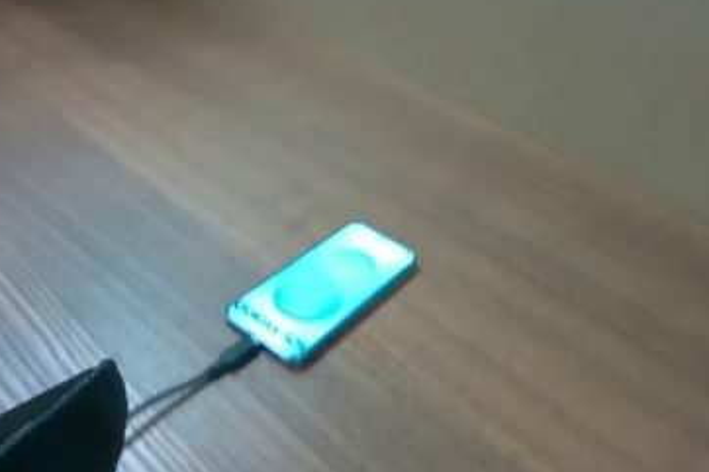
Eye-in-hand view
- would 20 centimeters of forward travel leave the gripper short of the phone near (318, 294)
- Yes
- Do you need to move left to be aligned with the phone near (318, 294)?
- Yes
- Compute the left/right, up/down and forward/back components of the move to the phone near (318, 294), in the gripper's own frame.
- Left by 8.5 centimeters, then down by 20.3 centimeters, then forward by 30.9 centimeters
